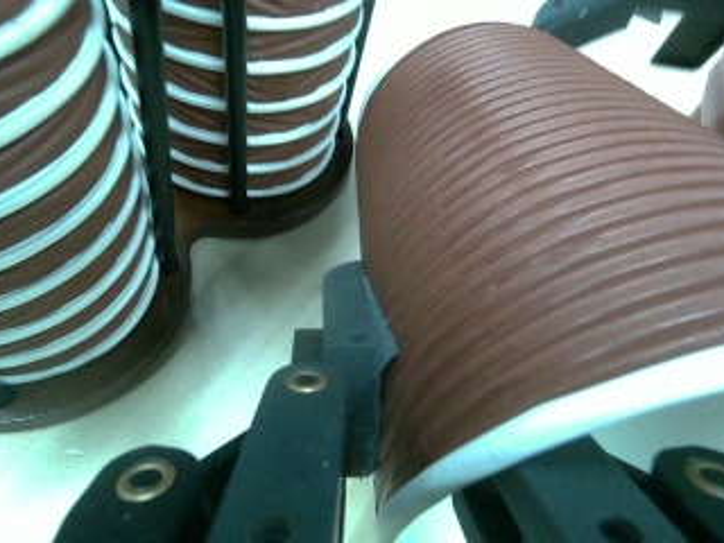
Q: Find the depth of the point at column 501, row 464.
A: 2.4 inches
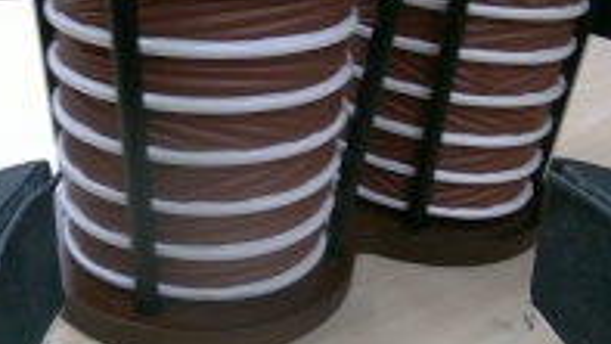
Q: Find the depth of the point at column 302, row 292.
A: 8.0 inches
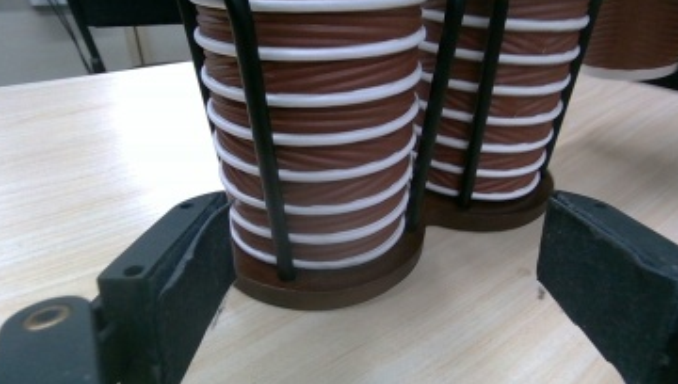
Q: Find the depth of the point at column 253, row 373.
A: 5.8 inches
